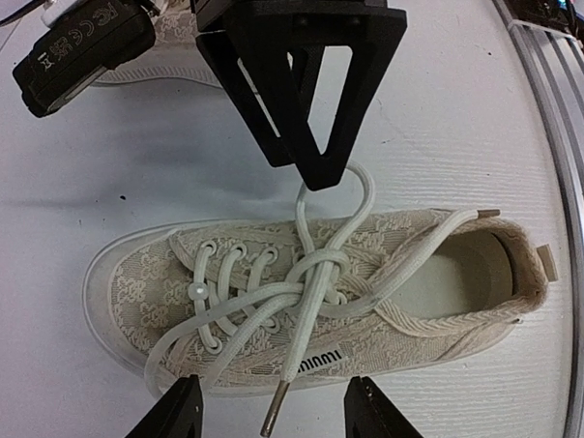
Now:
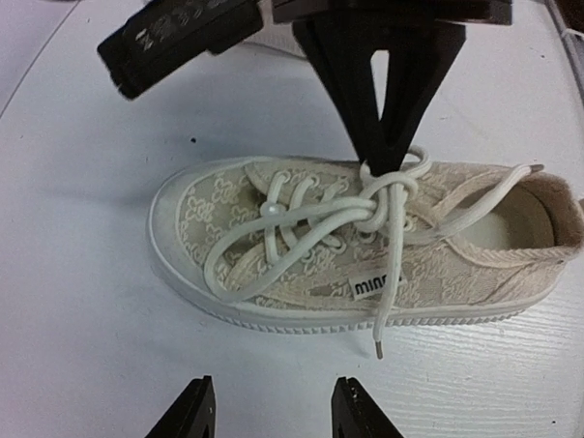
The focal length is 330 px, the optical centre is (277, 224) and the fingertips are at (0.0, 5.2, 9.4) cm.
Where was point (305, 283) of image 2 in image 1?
[245, 363]
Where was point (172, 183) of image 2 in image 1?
[99, 263]
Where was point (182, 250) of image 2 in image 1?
[120, 336]
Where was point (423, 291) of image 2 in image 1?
[367, 362]
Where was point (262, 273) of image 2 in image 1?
[200, 354]
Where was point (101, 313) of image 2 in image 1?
[61, 385]
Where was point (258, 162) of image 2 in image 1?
[183, 232]
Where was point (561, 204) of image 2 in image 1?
[518, 247]
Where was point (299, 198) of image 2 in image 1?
[226, 276]
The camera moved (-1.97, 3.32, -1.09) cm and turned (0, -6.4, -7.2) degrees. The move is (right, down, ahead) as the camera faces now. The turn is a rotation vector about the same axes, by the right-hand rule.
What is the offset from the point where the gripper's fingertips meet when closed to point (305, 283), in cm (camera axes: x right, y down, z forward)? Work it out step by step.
Same point in image 1: (245, 363)
Lens distortion: too large to triangulate
Depth ≈ 14.8 cm
Right of the camera = (x − centre x) × depth / focal length = (305 − 277) × 14.8 / 330 = 1.3 cm
Down from the camera = (y − centre y) × depth / focal length = (283 − 224) × 14.8 / 330 = 2.6 cm
From the fingertips = (right, down, depth) − fingertips = (1.3, 2.6, 14.8) − (0.0, 5.2, 9.4) = (1.3, -2.6, 5.4) cm
Would the fingertips close on that exact spot? no
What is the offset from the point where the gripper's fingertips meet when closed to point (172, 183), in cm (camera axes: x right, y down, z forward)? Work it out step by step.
Same point in image 1: (99, 263)
Lens distortion: noticeable, but triangulation still works here
Corrected for the turn = (99, 263) rotated by (0, 6.4, 7.2) degrees = (141, 242)
Parallax in y = 242 − 183 = 59 px
Pixels from centre = 242 − 224 = 18 px
Depth = (focal length × move down − pixels from centre × move ahead) / parallax = (330 × 3.32 − 18 × (-1.09)) / 59 = (1095.6 − (-19.62)) / 59 = 1115.22 / 59 = 18.9 cm
Right of the camera ≈ -6.3 cm
Down from the camera ≈ -2.5 cm
From the fingertips = (right, down, depth) − fingertips = (-6.3, -2.5, 18.9) − (0.0, 5.2, 9.4) = (-6.3, -7.7, 9.5) cm
Would the fingertips close on that exact spot? no
